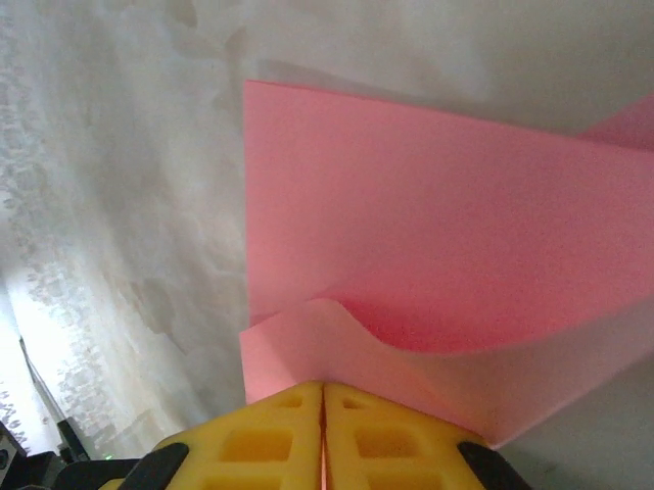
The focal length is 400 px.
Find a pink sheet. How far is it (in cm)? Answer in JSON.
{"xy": [473, 239], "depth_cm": 5.8}
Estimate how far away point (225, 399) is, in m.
0.137
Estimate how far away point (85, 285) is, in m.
0.231
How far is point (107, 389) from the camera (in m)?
0.269
